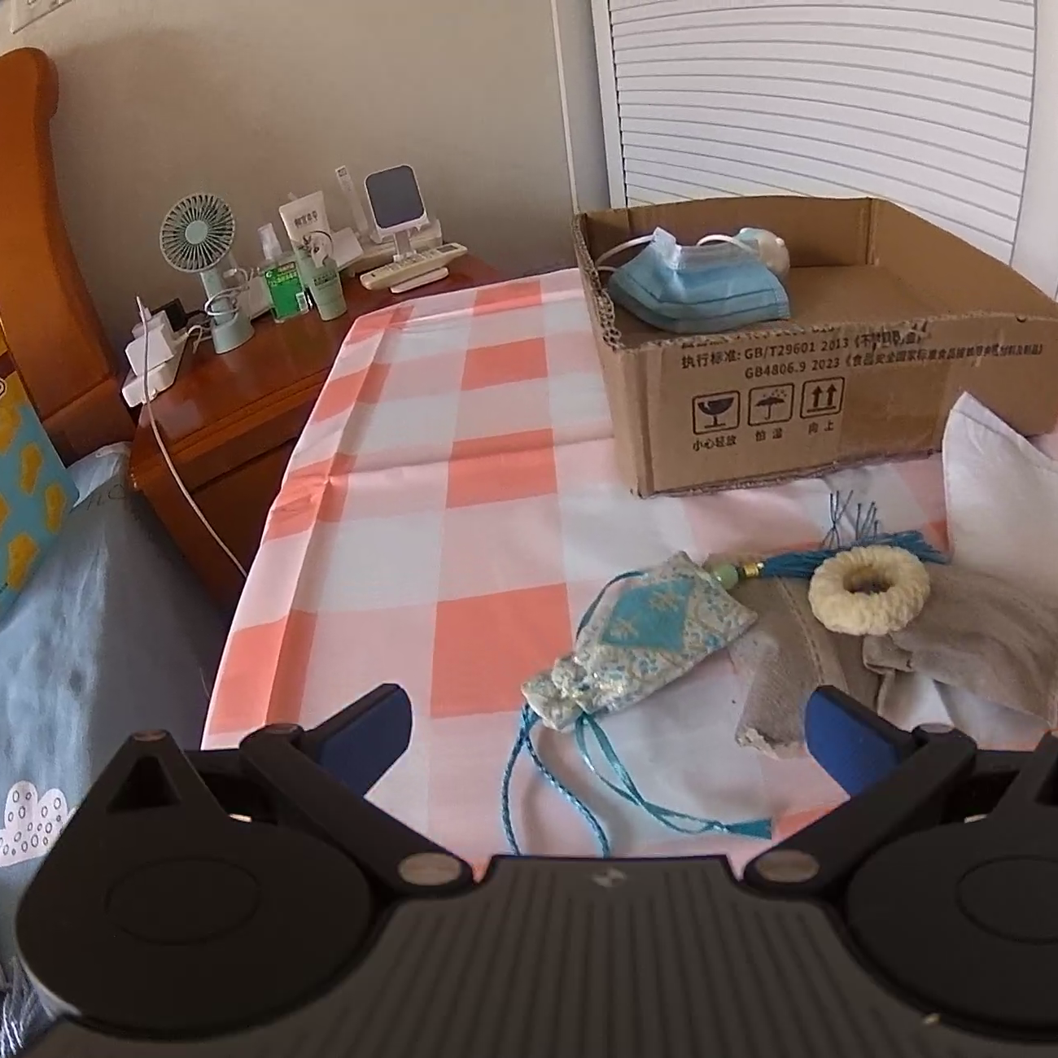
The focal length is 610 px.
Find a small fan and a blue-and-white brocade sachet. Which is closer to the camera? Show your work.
Small fan: at (197, 233), depth ≈ 54.0 cm
Blue-and-white brocade sachet: at (657, 622), depth ≈ 19.8 cm
Compare the depths: 19.8 < 54.0
Closer to the camera: blue-and-white brocade sachet
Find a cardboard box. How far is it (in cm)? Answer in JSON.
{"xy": [884, 398], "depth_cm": 25.0}
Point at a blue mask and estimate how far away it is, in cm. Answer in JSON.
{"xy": [712, 288], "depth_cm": 33.4}
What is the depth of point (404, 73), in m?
0.68
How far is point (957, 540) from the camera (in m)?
0.22
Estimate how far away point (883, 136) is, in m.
0.49
